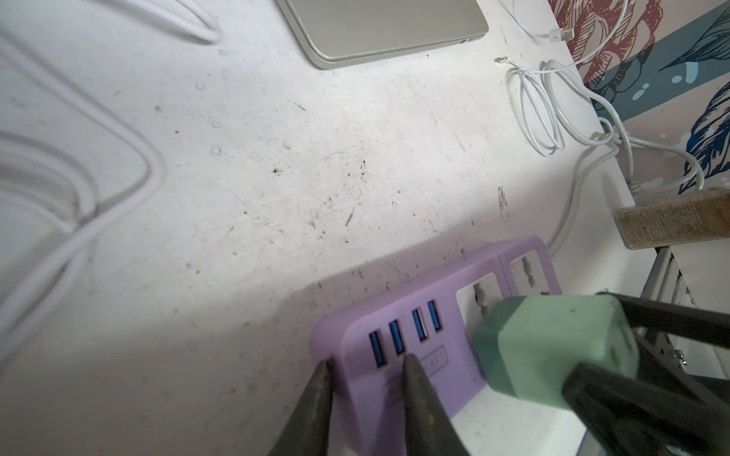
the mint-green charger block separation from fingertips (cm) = 6.9
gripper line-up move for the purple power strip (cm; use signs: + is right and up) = [1.8, 1.0]
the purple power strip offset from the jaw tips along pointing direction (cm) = 1.3
